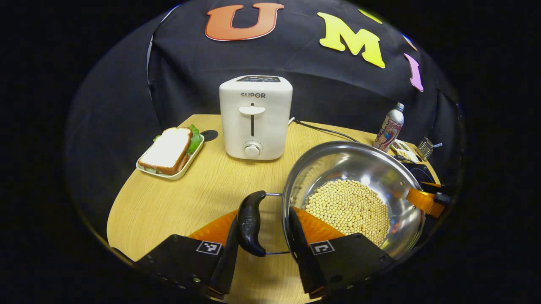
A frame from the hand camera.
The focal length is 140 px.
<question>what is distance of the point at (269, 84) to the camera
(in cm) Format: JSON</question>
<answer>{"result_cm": 17.8}</answer>
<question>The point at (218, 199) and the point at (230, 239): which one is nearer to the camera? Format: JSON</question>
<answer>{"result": "point at (230, 239)"}</answer>
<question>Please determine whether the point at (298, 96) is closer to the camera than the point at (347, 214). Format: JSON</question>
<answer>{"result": false}</answer>
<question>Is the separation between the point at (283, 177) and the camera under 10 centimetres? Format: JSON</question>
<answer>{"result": false}</answer>
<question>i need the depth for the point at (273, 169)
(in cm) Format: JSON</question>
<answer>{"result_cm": 24.8}</answer>
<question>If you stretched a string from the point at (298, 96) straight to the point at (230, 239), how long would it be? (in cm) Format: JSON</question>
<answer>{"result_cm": 53.3}</answer>
